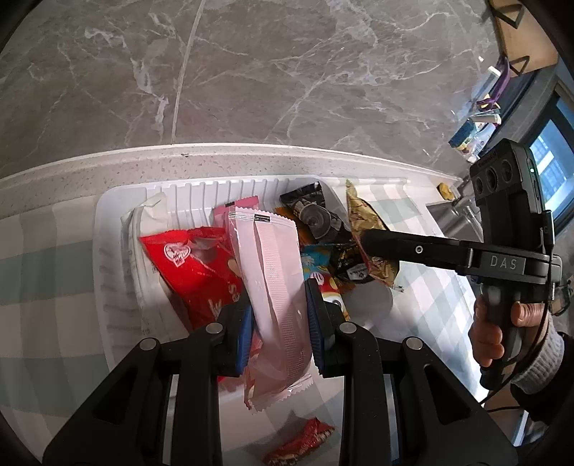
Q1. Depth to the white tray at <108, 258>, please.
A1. That's 16.6 centimetres.

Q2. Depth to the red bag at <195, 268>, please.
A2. That's 15.7 centimetres.

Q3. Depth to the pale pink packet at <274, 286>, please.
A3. That's 10.5 centimetres.

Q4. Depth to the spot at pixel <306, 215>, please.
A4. That's 28.7 centimetres.

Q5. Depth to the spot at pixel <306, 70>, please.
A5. That's 20.3 centimetres.

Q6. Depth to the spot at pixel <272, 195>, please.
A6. That's 32.0 centimetres.

